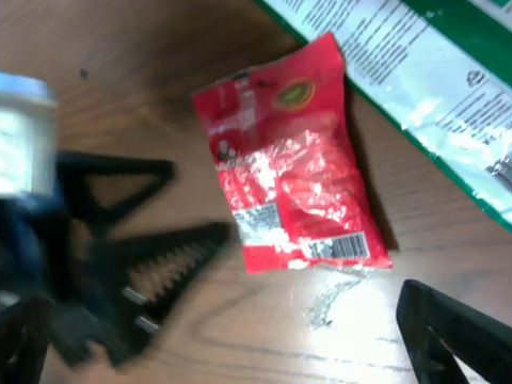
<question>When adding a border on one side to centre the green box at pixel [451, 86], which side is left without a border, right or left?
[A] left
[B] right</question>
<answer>A</answer>
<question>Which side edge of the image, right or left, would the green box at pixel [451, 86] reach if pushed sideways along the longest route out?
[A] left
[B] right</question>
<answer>A</answer>
